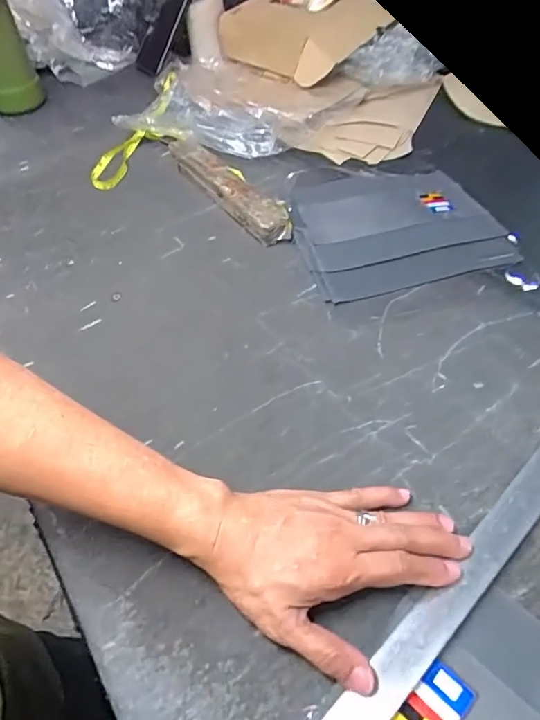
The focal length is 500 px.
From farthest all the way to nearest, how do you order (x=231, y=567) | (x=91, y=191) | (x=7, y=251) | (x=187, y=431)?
(x=91, y=191) → (x=7, y=251) → (x=187, y=431) → (x=231, y=567)

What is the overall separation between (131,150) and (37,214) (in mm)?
206

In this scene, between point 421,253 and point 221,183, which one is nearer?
point 421,253

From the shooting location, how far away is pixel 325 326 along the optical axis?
521 millimetres

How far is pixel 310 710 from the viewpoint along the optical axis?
0.309 metres

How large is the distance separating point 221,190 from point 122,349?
0.854 ft

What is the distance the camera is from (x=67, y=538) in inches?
15.51

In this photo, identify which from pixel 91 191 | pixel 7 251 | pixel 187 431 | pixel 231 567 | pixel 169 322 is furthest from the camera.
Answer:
pixel 91 191

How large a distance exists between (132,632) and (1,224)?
560 millimetres

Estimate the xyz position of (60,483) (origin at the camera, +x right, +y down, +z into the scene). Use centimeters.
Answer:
(-12.8, 7.6, 30.7)

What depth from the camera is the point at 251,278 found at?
0.580 metres

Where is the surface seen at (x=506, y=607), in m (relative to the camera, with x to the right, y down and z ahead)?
(0.158, 0.166, 0.336)

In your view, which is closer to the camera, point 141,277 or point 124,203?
point 141,277

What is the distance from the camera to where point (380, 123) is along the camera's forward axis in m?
0.813

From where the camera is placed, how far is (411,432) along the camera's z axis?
432 millimetres

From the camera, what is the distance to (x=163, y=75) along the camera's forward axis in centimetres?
88.8

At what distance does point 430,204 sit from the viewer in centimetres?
64.1

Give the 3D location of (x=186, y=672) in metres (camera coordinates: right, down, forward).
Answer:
(-0.055, 0.205, 0.329)

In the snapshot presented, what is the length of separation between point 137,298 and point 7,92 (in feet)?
1.973

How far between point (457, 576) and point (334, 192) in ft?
1.582

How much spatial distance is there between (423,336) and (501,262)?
14.7 cm

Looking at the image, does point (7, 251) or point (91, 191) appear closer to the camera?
point (7, 251)

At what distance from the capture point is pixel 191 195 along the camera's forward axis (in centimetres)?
68.9
